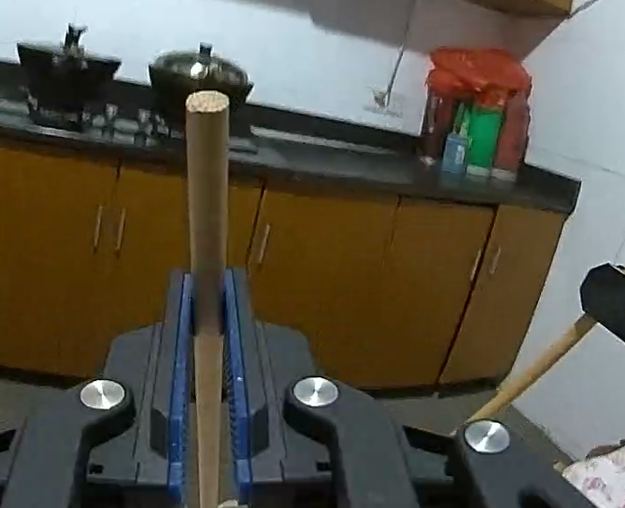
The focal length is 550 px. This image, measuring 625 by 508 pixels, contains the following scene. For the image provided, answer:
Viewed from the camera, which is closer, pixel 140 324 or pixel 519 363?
pixel 140 324

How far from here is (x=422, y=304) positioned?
1.739 metres

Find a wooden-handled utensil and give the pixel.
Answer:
(208, 192)

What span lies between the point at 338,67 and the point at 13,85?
45.05 inches

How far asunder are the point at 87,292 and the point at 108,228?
186 millimetres

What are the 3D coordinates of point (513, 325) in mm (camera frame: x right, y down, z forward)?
(746, 283, 1951)

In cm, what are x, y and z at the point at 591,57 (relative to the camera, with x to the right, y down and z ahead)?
(105.6, -65.0, 175.9)

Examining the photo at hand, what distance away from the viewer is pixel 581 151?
1.823 metres

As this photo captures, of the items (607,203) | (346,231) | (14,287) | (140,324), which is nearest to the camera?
(14,287)

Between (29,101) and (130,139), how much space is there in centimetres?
38.7

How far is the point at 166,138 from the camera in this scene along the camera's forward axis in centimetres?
135.3

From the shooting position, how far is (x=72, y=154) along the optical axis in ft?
3.955

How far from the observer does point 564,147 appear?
1902 millimetres

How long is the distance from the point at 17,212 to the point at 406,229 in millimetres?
1068

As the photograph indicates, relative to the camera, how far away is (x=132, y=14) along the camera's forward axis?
5.290ft

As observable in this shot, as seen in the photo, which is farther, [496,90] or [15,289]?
[496,90]

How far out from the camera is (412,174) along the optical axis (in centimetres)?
173.5

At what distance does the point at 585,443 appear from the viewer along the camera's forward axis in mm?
1655
